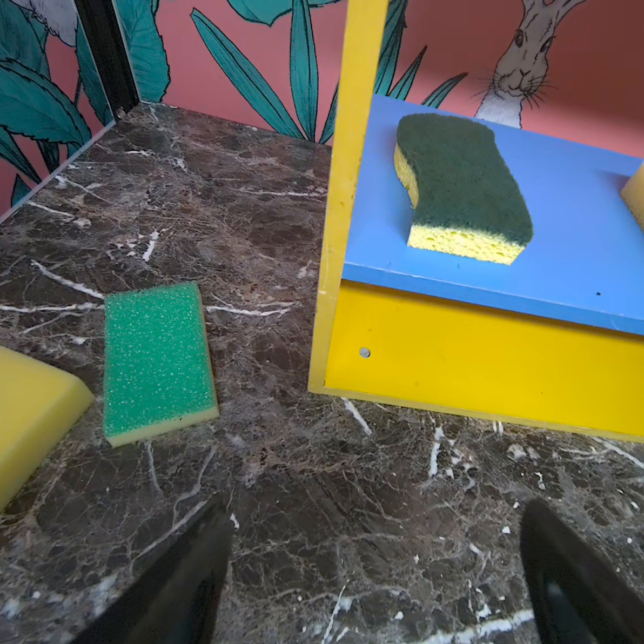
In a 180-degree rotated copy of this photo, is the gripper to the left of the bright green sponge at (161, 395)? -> Yes
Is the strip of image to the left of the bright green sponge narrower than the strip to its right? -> Yes
